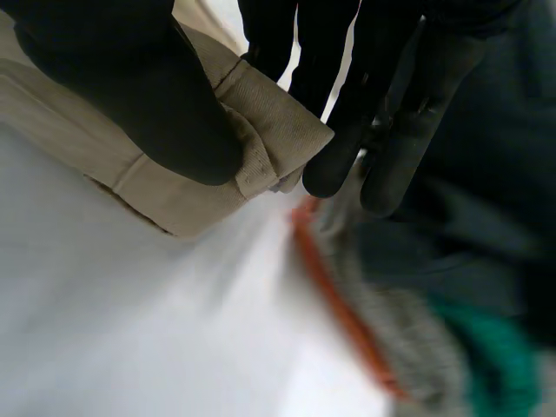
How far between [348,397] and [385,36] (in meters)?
0.258

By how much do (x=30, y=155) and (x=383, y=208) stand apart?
16.6cm

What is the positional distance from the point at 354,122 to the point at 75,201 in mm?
141

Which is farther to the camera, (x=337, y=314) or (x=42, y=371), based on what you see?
(x=337, y=314)

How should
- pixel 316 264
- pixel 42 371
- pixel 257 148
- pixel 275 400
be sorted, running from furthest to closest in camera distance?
pixel 316 264
pixel 275 400
pixel 42 371
pixel 257 148

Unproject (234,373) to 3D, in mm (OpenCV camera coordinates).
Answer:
(-24, 98, 198)

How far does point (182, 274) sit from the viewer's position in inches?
7.96

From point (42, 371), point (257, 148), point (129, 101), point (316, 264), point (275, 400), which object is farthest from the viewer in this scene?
point (316, 264)

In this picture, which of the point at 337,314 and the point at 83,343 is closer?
the point at 83,343

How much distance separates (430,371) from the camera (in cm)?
24.4

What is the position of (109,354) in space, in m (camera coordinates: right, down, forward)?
(-0.074, 0.067, 0.153)

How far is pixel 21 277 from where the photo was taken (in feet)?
0.460

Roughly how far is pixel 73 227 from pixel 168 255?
0.176ft

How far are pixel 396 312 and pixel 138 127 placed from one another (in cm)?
21.3

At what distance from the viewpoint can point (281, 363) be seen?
230 millimetres

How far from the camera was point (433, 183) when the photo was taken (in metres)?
0.196

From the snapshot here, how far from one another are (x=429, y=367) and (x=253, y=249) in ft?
0.496

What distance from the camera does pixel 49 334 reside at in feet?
0.456

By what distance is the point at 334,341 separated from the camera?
0.285m

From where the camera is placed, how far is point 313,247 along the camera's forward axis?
283 mm

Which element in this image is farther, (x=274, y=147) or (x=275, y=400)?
(x=275, y=400)

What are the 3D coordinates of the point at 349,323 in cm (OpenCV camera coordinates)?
(6.4, 10.1, 29.1)

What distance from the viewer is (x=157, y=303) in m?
0.181
